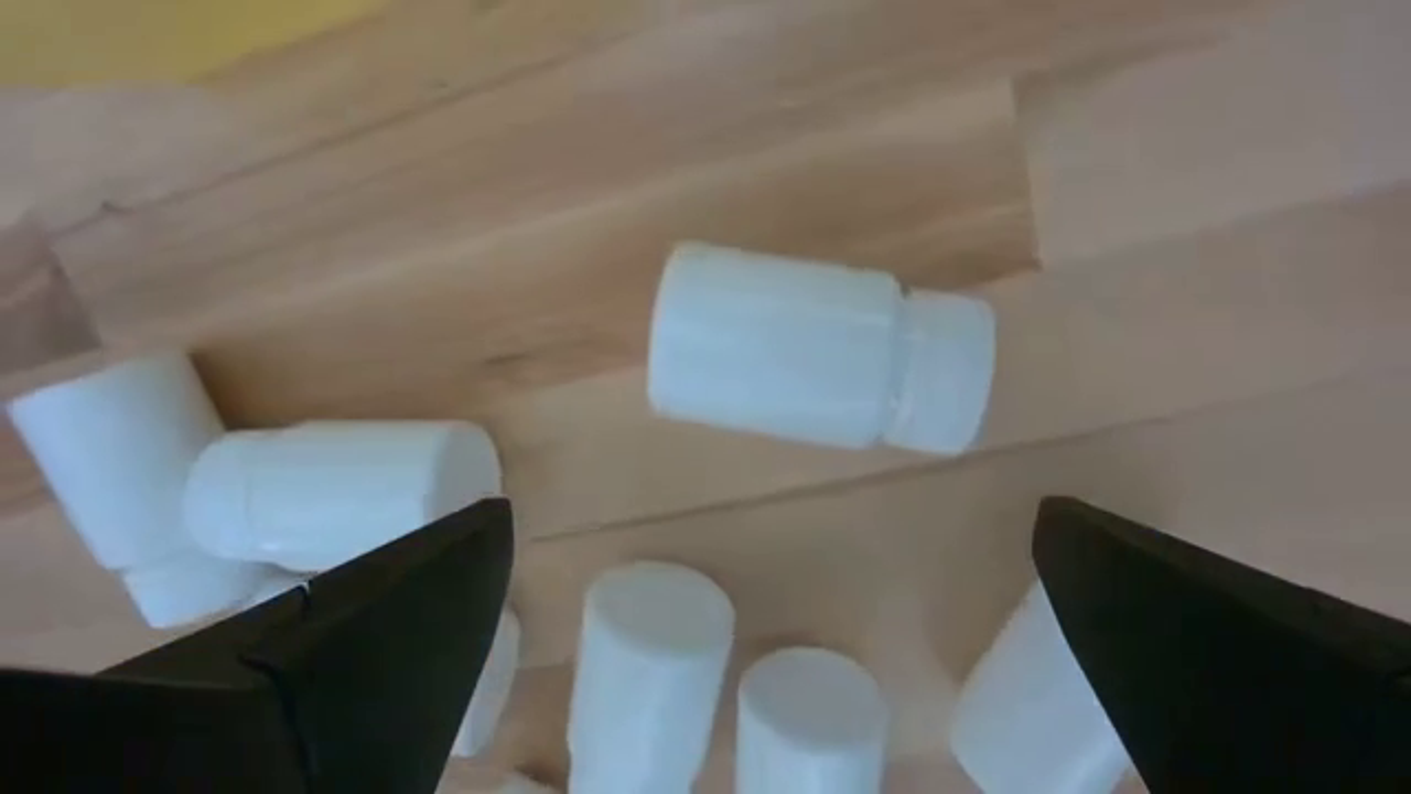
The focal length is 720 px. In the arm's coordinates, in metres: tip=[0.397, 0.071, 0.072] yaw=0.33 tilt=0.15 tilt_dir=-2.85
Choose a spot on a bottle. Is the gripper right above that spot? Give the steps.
Bottle: pixel (805, 353)
Going straight down, the gripper lands at: (792, 412)
Offset right in the picture: about 0.003 m
Offset up in the picture: about 0.014 m
Picture right, in the arm's axes = (cos(yaw), sin(yaw)) = (cos(0.33), sin(0.33)) = (0.946, 0.324)
Picture up, in the arm's axes = (-sin(yaw), cos(yaw)) = (-0.324, 0.946)
Move = offset right * picture right + offset up * picture up = 0.003 * (0.946, 0.324) + 0.014 * (-0.324, 0.946) = (-0.002, 0.014) m
Target = tip + move = (0.397, 0.071) + (-0.002, 0.014) = (0.395, 0.085) m
Length of the move = sqrt((-0.002)^2 + 0.014^2) = 0.014 m
Lined up (within 0.02 m)? 0.014 < 0.02, so yes
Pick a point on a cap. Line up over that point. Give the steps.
Cap: pixel (816, 717)
Going straight down, the gripper lands at: (792, 412)
Offset right in the picture: about 0.009 m
Offset up in the picture: about -0.084 m
Picture right, in the arm's axes = (cos(yaw), sin(yaw)) = (cos(0.33), sin(0.33)) = (0.946, 0.324)
Picture up, in the arm's axes = (-sin(yaw), cos(yaw)) = (-0.324, 0.946)
Move = offset right * picture right + offset up * picture up = 0.009 * (0.946, 0.324) + (-0.084) * (-0.324, 0.946) = (0.036, -0.077) m
Target = tip + move = (0.397, 0.071) + (0.036, -0.077) = (0.433, -0.006) m
Length of the move = sqrt(0.036^2 + (-0.077)^2) = 0.085 m
Lined up before moving (within 0.02 m)? 0.085 >= 0.02, so no
